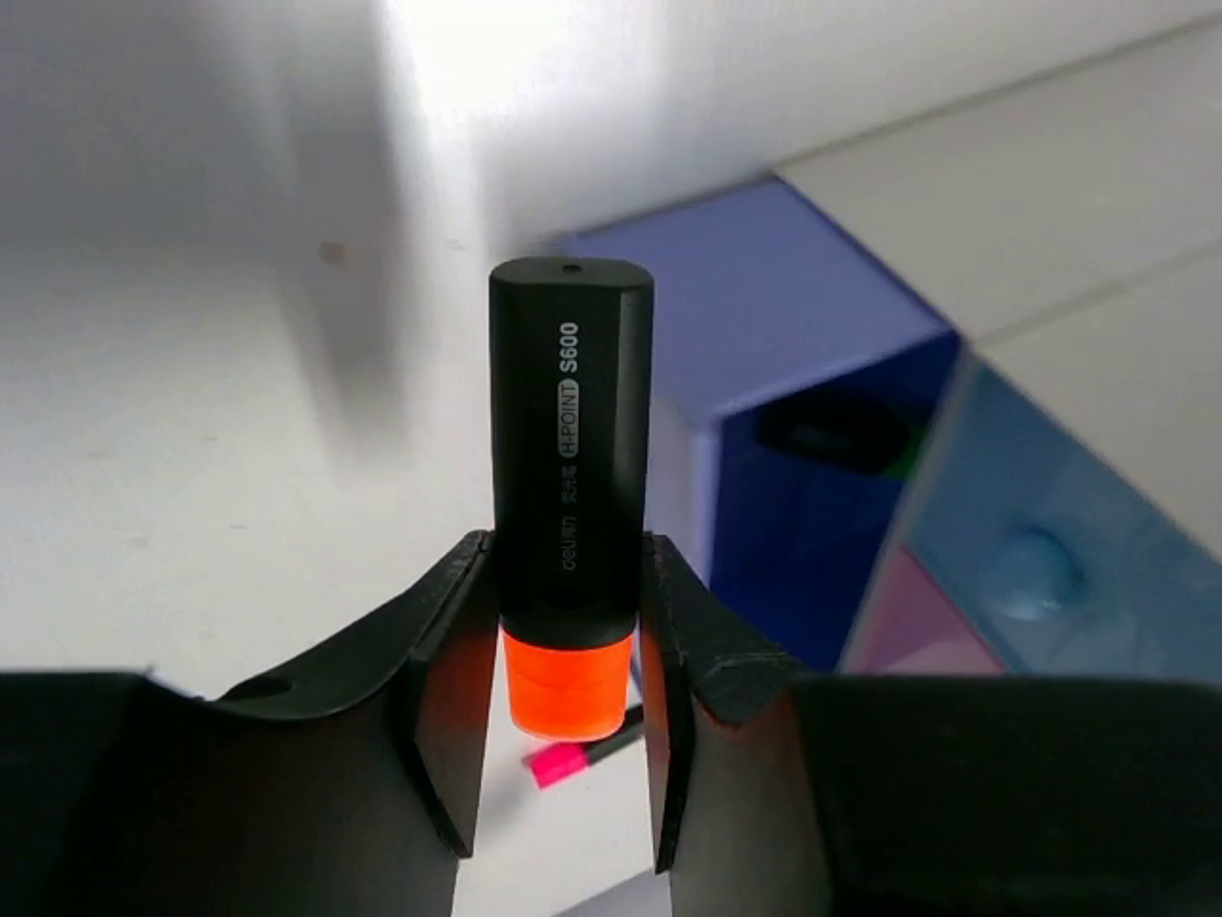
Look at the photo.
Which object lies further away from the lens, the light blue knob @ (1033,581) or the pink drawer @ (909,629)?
pink drawer
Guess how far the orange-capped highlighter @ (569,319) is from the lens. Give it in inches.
4.5
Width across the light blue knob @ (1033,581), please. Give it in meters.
0.020
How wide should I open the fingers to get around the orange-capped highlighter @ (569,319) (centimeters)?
2.5
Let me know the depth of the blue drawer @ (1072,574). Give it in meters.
0.156
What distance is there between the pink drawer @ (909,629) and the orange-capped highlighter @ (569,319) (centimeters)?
17.1
